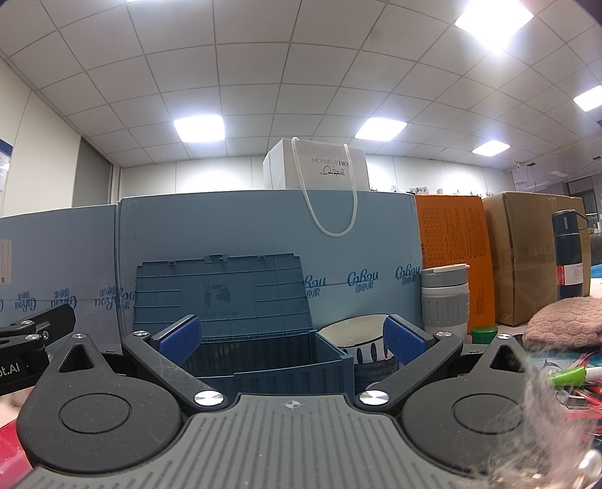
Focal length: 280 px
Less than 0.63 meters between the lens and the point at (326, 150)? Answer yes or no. Yes
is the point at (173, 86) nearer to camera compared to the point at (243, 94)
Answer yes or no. Yes
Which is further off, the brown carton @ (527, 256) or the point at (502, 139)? point at (502, 139)
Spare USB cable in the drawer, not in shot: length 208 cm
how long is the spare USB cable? 208 cm
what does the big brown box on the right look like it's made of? cardboard
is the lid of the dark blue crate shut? no, it's open
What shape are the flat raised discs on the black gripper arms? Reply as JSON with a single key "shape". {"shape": "round"}
